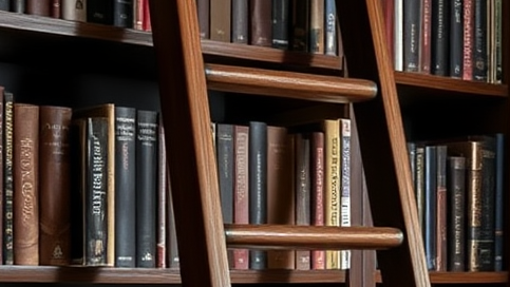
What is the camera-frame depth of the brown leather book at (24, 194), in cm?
202.3
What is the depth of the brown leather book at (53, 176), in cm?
206.4
